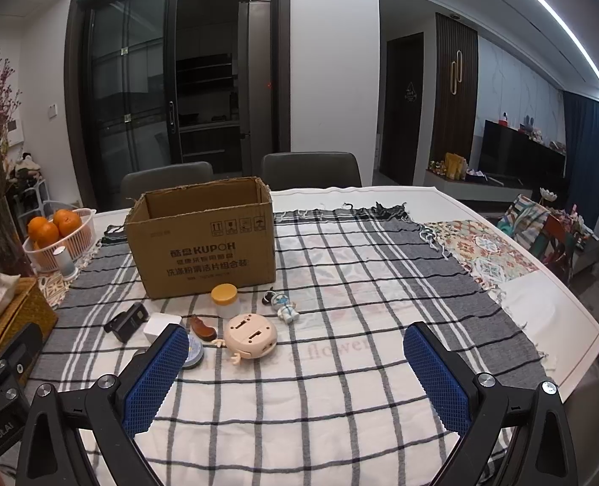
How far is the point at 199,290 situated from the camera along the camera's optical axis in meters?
0.415

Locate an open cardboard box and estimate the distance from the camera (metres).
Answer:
(202, 238), 0.370 metres

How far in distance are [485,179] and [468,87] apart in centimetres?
111.3

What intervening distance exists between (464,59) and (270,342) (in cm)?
334.7

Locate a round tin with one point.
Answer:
(194, 354)

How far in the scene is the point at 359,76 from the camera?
140.7 centimetres

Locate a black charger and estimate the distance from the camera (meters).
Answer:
[130,321], 0.329 meters

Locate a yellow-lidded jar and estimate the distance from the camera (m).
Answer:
[225, 300], 0.359 m

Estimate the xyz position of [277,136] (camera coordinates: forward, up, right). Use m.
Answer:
(1.587, 0.687, -0.139)

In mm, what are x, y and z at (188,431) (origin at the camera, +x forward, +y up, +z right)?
(217, -210, -124)

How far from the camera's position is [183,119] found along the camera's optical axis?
125.93 inches

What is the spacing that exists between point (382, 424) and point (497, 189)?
3339mm

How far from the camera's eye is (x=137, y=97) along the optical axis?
1284mm

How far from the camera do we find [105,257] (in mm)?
509

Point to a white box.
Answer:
(160, 325)

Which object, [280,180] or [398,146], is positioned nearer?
[280,180]

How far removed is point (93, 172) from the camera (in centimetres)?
145.0

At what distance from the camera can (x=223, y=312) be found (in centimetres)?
36.8

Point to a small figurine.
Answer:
[285,304]

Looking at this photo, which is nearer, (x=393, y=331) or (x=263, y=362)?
(x=263, y=362)

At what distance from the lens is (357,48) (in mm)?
1307

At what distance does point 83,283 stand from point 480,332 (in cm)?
76.7

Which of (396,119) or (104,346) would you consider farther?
(396,119)
